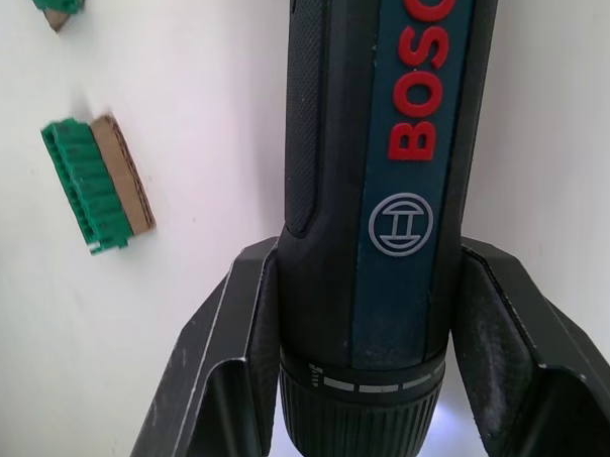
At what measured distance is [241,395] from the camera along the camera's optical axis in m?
0.063

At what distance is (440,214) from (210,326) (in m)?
0.043

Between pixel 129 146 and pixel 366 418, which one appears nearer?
pixel 366 418

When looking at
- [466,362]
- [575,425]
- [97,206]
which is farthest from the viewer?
[97,206]

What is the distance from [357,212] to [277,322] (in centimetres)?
3.2

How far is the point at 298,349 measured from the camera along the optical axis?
0.271 feet

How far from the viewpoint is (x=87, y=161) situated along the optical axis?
16.5 centimetres

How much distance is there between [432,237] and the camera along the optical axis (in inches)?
2.77

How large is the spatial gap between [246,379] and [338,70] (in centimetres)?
5.1

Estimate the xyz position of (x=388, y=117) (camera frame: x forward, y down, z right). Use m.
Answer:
(0.063, -0.018, 0.013)

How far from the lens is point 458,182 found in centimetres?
7.0

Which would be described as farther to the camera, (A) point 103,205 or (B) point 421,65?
(A) point 103,205

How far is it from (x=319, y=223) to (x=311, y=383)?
0.035 metres

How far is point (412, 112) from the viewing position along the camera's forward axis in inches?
2.49

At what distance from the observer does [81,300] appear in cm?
19.9

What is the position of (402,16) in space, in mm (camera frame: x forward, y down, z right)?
(60, -32, 15)

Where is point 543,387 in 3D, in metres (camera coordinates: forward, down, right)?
(0.058, 0.023, 0.035)

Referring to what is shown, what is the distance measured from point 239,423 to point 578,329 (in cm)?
5.5

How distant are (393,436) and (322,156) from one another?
0.196ft

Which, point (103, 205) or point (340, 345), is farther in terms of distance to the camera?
point (103, 205)

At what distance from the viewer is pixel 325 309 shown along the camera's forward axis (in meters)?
0.075

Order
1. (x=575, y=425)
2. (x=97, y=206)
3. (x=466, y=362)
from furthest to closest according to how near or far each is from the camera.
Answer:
(x=97, y=206) > (x=466, y=362) > (x=575, y=425)

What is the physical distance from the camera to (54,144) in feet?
0.536
